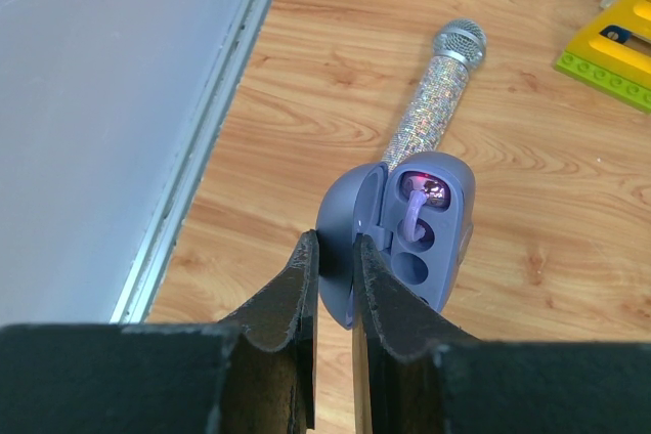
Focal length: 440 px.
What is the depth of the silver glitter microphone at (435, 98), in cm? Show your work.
Real size ~ 3.9 cm
Endpoints: (417, 89), (455, 108)
Size in pixels = sqrt((455 - 417)**2 + (108 - 89)**2) = 42 px
Depth = focal length * real size / size in pixels = 440 * 3.9 / 42 = 40.9 cm
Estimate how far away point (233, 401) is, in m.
0.03
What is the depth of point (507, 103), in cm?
42.8
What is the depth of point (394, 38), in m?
0.47
